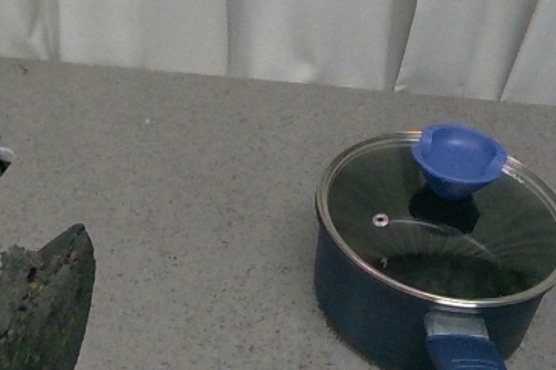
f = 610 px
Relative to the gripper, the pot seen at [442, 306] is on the right.
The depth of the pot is 0.34 m.
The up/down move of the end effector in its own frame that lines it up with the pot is 0.18 m down.
